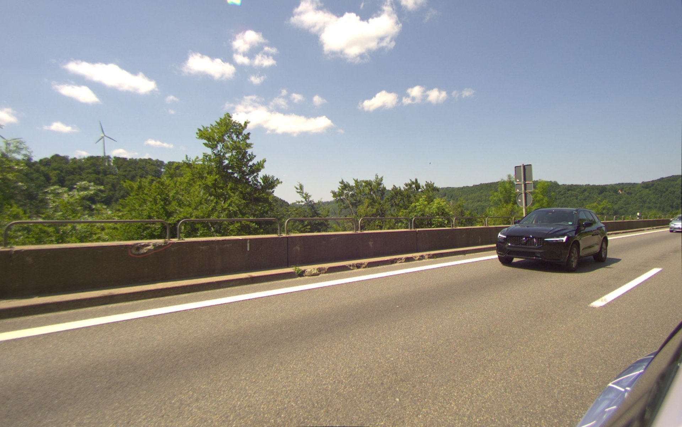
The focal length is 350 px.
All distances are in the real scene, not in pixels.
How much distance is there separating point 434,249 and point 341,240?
3.85m

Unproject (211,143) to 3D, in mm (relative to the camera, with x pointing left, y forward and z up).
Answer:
(4893, 13803, 2464)

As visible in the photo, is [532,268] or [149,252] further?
[532,268]

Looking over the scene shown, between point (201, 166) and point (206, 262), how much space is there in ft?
33.6

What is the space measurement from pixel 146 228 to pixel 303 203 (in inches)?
289

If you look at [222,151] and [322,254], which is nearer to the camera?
[322,254]

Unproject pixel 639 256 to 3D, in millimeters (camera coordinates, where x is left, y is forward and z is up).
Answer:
(-10086, 11719, -1509)

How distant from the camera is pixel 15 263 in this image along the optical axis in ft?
17.4

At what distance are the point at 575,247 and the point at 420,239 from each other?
4290 millimetres

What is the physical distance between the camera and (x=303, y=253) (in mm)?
8667

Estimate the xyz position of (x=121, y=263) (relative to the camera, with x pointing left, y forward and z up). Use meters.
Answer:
(3.76, 6.17, -0.90)

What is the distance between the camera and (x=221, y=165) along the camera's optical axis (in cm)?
1446

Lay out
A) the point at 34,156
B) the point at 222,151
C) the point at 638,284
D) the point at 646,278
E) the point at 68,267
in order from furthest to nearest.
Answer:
the point at 34,156 > the point at 222,151 > the point at 646,278 > the point at 638,284 > the point at 68,267

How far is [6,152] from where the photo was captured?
52.9ft

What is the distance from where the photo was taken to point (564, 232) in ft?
29.6

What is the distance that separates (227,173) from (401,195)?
9.88 meters

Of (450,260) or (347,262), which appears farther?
(450,260)

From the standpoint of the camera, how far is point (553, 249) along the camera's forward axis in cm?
890

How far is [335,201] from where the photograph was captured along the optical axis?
2151cm

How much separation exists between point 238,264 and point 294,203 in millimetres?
10444

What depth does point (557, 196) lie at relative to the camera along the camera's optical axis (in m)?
34.4

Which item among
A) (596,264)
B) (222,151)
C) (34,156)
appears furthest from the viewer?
(34,156)

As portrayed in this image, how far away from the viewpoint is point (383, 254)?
1050 cm
